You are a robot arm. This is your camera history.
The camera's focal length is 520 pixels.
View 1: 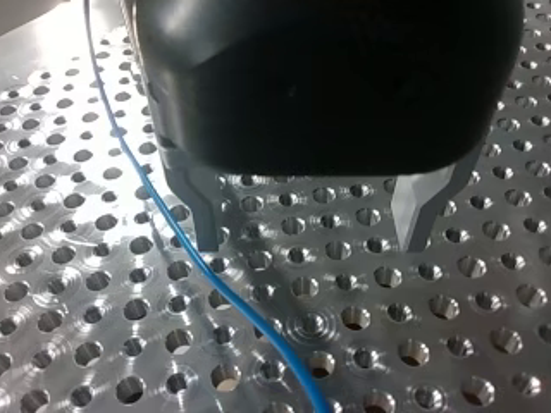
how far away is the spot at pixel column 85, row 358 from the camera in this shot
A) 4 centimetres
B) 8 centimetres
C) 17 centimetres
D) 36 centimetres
C
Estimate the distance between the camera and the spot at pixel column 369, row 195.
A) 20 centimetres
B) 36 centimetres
A
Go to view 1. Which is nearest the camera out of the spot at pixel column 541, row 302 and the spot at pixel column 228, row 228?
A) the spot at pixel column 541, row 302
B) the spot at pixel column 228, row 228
A
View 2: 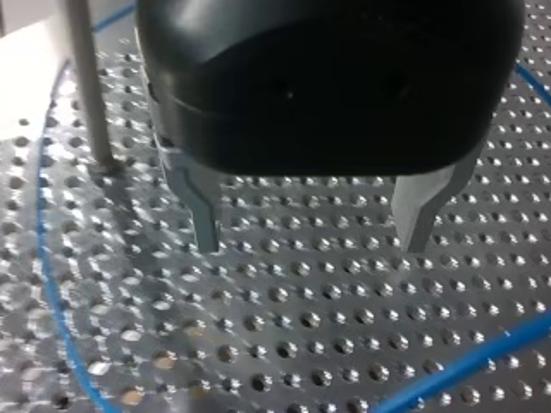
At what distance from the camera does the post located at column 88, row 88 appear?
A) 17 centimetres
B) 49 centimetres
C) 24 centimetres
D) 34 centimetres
C
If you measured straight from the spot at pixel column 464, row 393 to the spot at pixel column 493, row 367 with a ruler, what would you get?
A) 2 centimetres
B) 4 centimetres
A
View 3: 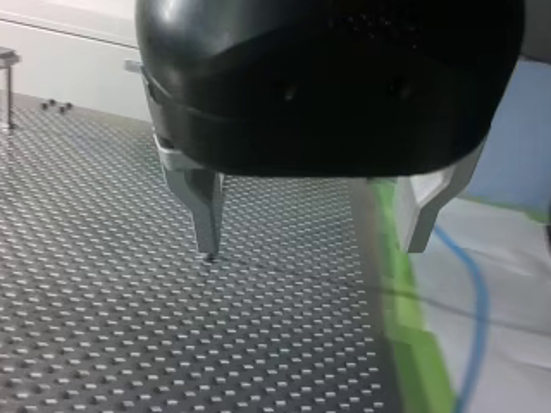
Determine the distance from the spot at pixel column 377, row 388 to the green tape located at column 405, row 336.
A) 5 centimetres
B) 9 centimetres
B
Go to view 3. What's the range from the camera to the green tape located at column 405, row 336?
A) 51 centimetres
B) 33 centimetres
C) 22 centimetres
A
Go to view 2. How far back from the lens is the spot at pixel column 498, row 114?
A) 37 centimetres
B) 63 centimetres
A
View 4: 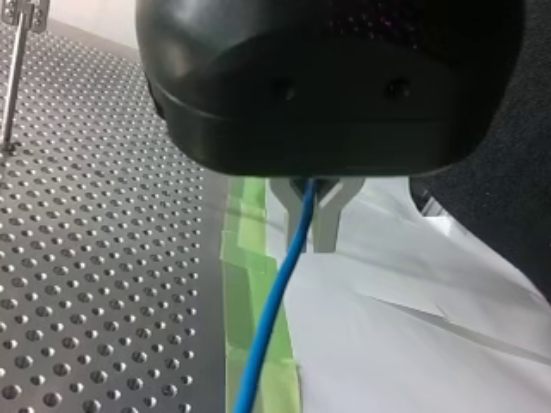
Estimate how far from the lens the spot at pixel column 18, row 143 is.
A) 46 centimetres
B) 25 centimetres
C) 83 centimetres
A
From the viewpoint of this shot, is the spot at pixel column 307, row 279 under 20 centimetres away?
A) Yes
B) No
B
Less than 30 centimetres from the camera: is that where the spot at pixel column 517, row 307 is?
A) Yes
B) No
B
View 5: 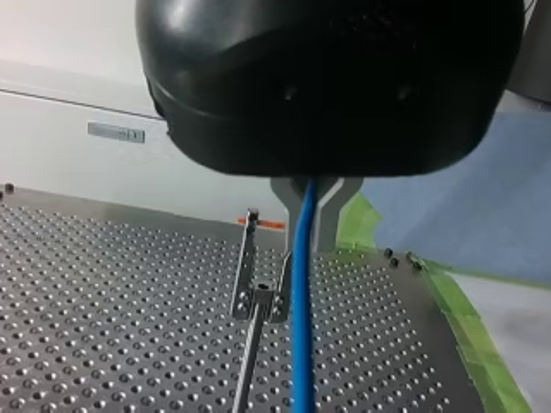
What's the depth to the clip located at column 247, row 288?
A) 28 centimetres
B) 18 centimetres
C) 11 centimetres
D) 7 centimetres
A
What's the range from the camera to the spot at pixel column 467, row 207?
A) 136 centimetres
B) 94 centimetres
B
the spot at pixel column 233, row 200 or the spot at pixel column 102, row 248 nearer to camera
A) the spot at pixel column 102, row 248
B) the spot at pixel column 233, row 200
A
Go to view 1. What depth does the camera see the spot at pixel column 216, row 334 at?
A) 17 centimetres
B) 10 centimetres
A
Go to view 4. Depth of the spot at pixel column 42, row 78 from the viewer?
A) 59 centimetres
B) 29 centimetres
A
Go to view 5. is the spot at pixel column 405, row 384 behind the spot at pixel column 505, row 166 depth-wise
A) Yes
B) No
B
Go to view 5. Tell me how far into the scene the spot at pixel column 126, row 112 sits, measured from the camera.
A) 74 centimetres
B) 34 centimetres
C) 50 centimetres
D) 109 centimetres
D
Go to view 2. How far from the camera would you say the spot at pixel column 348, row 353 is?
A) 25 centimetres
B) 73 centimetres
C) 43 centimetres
A
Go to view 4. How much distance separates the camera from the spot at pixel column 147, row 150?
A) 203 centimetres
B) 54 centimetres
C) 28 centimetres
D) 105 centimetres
B
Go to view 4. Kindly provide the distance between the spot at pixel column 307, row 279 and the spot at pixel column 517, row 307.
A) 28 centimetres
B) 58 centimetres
A
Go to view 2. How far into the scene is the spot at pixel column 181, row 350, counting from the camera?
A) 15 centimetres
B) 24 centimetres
B
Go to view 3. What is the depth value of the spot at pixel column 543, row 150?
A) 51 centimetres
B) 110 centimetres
B
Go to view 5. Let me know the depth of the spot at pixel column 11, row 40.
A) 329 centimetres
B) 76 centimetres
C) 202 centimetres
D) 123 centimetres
D
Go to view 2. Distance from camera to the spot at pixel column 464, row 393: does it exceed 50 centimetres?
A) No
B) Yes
A
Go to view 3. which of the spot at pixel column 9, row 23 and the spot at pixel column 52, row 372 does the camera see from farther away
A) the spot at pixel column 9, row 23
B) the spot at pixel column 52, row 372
A
